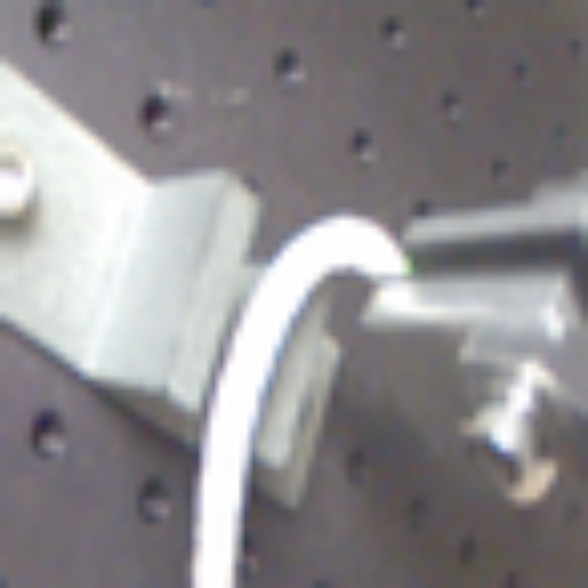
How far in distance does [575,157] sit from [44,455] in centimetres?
18.4

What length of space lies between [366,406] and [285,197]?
0.043 meters

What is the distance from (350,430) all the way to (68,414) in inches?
2.79

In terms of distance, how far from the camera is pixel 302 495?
0.184m

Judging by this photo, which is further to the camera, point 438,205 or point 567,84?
point 567,84

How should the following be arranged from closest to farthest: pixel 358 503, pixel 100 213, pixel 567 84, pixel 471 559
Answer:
pixel 100 213 → pixel 358 503 → pixel 471 559 → pixel 567 84

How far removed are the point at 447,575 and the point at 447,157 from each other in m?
0.083

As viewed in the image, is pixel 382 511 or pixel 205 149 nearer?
pixel 205 149

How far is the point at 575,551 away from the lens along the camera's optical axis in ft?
0.867

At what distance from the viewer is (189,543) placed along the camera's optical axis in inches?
6.48

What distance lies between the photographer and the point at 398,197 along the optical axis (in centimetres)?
20.4

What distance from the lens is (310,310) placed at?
14.6cm

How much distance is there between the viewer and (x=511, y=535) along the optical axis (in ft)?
0.782

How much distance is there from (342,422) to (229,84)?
6.3cm

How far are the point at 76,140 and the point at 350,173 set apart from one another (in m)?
0.070

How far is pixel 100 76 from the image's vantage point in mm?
151

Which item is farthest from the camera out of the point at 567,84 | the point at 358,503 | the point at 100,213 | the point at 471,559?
the point at 567,84

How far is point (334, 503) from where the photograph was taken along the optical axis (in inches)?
7.52

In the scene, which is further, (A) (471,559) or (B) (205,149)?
(A) (471,559)

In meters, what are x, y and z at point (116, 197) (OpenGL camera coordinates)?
(-0.032, 0.013, -0.150)

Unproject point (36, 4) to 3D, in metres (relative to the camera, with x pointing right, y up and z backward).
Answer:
(-0.045, 0.039, -0.143)

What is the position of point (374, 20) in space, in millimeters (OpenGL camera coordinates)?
(20, 49, -199)

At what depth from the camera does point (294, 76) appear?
0.607 ft
